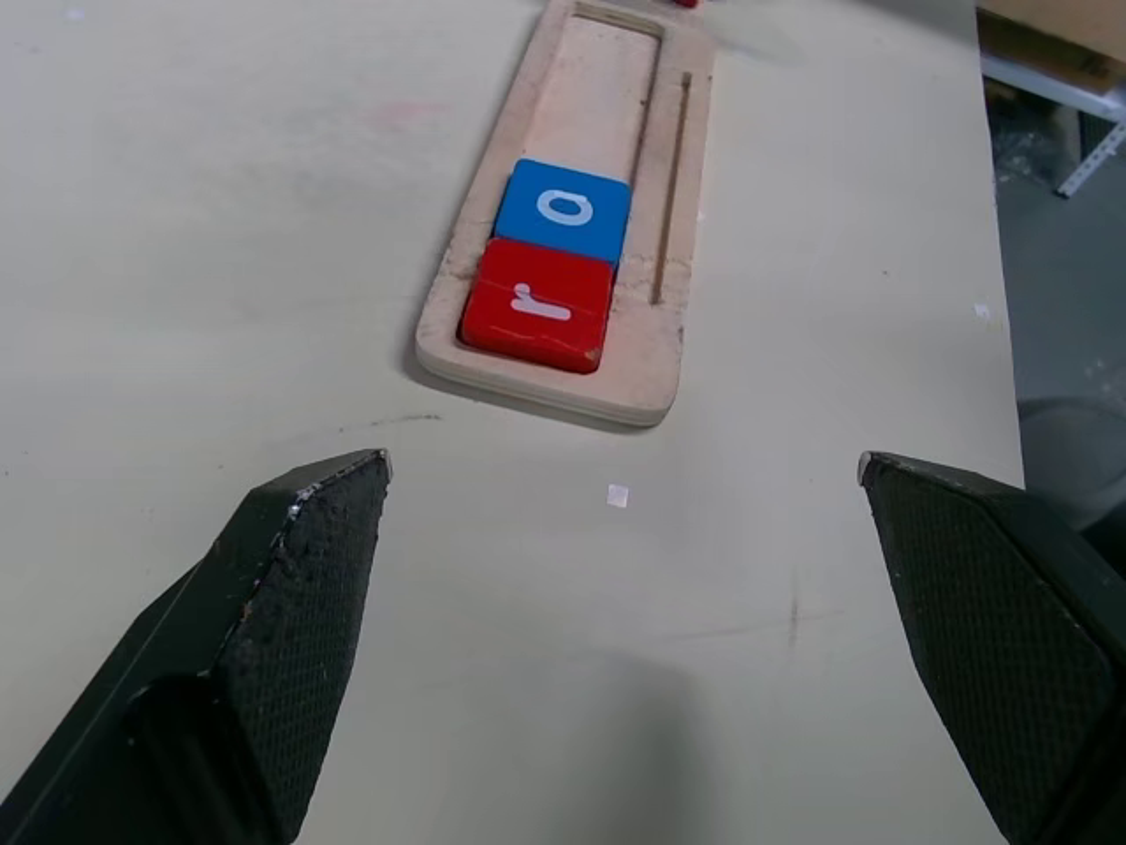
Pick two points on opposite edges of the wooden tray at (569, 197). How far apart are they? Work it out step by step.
Actual size ≈ 6.3 cm
Opposite edges: (476, 175), (693, 228)
Apparent size = √((693 - 476)² + (228 - 175)²) = 223 px
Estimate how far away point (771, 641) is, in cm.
14.0
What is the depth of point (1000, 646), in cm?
7.0
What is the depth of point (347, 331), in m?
0.163
